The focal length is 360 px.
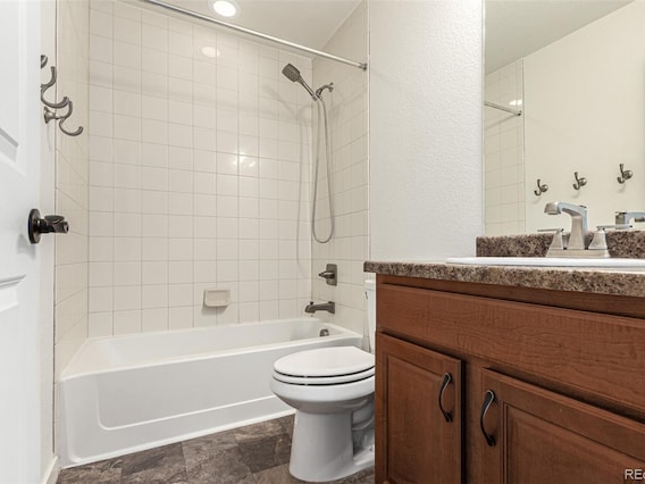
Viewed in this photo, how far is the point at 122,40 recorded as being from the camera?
7.31 feet

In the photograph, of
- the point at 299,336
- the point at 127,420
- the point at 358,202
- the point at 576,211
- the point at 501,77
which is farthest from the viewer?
the point at 299,336

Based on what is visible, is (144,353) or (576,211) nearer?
(576,211)

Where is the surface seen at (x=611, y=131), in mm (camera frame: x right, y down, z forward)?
(868, -332, 1041)

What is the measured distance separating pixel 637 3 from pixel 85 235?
8.46 ft

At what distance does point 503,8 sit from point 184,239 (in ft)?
6.93

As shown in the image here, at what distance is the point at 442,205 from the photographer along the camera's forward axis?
1558 millimetres

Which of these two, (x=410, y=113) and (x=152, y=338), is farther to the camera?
(x=152, y=338)

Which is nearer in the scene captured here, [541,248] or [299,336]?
[541,248]

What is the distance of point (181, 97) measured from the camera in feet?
7.82

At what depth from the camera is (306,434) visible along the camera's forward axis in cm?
141

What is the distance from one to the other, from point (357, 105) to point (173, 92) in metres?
1.20

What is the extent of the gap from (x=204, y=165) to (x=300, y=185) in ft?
2.32

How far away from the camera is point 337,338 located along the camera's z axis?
2.13 metres

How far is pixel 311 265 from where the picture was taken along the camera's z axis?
2.80 m

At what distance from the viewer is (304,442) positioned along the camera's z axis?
4.62ft

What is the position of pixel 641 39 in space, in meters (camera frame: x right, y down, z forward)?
(0.91, -0.58, 0.98)

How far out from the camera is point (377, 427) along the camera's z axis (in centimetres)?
108

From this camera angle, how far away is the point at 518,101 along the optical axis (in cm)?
131

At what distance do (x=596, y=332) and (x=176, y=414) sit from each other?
5.77 ft

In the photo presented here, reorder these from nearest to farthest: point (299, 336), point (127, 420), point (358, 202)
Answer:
point (127, 420)
point (358, 202)
point (299, 336)

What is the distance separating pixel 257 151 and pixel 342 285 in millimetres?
1149

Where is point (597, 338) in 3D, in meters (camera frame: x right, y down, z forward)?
(0.44, 0.15, 0.56)
